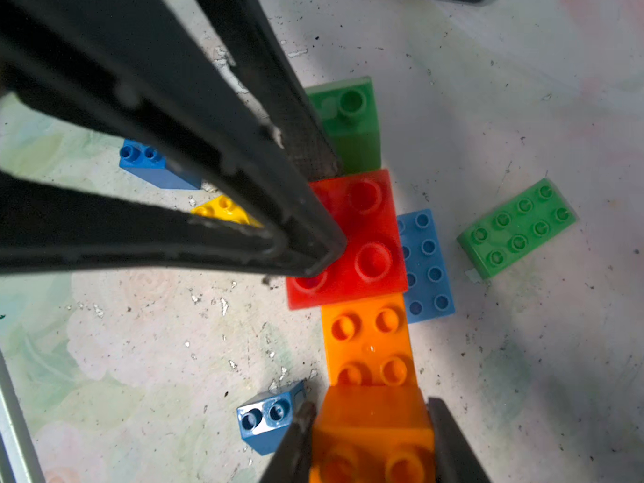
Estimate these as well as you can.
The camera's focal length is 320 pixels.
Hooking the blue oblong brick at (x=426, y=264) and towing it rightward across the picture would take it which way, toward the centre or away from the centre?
away from the centre
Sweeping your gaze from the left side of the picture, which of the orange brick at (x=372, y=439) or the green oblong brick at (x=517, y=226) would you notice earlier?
the orange brick
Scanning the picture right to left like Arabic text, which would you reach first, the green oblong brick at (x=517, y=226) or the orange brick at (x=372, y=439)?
the green oblong brick
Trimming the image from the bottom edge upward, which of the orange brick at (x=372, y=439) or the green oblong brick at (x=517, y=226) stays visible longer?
the green oblong brick
